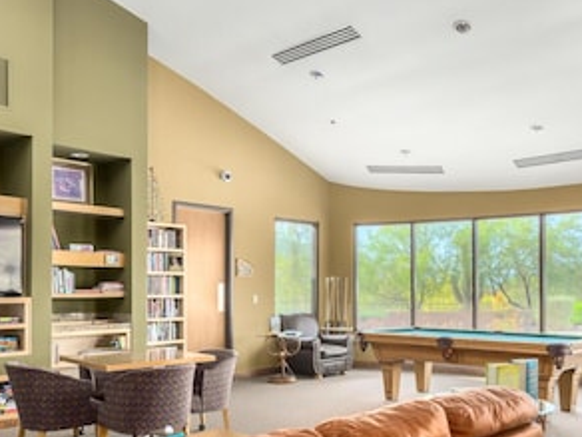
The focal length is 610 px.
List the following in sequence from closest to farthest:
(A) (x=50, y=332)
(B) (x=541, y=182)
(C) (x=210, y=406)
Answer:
(C) (x=210, y=406) < (A) (x=50, y=332) < (B) (x=541, y=182)

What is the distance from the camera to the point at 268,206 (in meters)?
8.84

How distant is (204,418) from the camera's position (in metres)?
5.27

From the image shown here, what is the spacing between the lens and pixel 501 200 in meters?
8.57

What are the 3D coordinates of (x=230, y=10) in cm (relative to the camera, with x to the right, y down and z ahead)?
(-57, -195, 610)

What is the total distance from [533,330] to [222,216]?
15.0ft

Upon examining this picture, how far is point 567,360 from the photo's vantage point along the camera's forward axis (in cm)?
539

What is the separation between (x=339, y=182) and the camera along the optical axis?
9.73 m

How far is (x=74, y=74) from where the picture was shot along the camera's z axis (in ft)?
20.7

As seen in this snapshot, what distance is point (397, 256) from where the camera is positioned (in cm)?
947

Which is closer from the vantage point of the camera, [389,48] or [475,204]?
[389,48]

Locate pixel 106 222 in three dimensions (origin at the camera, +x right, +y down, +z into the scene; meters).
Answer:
(-2.03, 0.07, 6.82)

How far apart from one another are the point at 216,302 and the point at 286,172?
2.25 m

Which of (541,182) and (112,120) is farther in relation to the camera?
(541,182)

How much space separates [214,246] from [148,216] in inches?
54.6

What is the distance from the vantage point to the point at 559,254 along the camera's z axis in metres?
8.08

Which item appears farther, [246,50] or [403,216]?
[403,216]

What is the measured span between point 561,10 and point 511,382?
9.61ft

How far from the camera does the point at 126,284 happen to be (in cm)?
652

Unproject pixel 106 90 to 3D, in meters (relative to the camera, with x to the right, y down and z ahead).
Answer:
(-1.88, -1.27, 6.49)

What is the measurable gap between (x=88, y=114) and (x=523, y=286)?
236 inches

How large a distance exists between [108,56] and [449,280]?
219 inches

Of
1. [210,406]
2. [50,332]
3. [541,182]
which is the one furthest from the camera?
[541,182]
